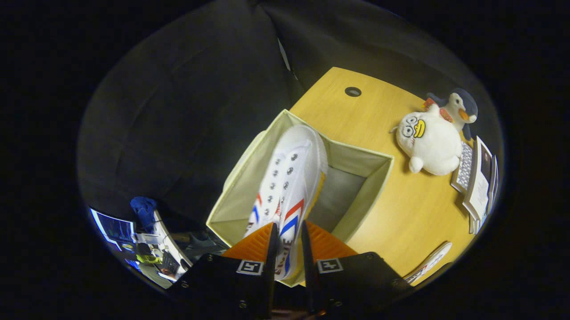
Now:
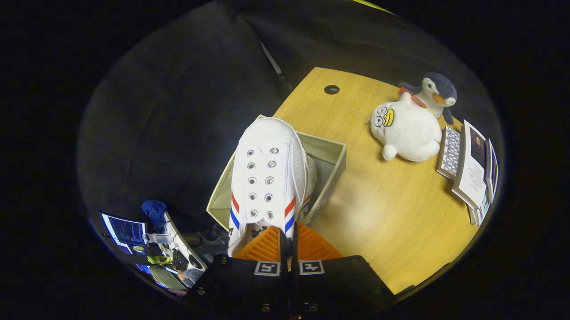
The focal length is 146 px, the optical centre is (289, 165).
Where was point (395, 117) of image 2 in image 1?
[426, 129]
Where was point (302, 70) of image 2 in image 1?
[318, 68]
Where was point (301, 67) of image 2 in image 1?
[316, 65]
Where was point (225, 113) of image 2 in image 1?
[230, 107]
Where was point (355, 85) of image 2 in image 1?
[376, 89]
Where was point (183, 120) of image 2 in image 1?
[182, 111]
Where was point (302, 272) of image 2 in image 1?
on the gripper
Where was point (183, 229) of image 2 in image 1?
[173, 229]
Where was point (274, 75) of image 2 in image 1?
[284, 69]
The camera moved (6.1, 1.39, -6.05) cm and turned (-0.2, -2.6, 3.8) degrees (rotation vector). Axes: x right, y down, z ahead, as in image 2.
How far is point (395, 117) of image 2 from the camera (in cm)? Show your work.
In image 1: (426, 129)
Lens distortion: too large to triangulate
Estimated depth ~ 25.2 cm
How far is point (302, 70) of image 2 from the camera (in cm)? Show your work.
In image 1: (318, 68)
Lens distortion: too large to triangulate
Estimated depth ~ 65.2 cm
